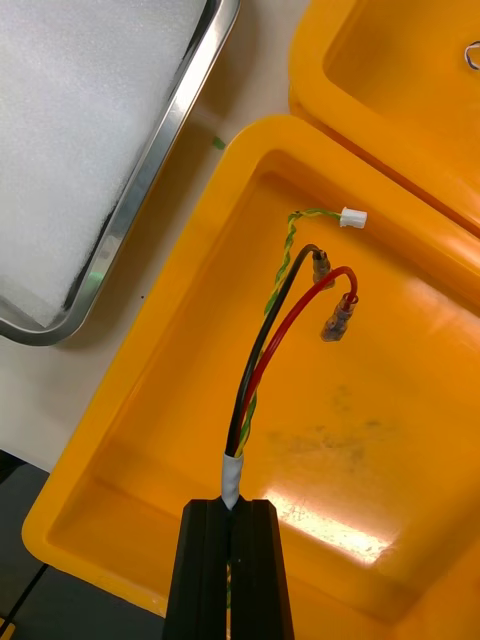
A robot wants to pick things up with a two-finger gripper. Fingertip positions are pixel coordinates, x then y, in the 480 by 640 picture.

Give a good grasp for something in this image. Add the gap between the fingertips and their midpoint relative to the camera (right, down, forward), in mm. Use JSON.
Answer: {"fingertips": [[297, 297], [386, 314]], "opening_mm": 59, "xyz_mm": [71, -9, 255]}

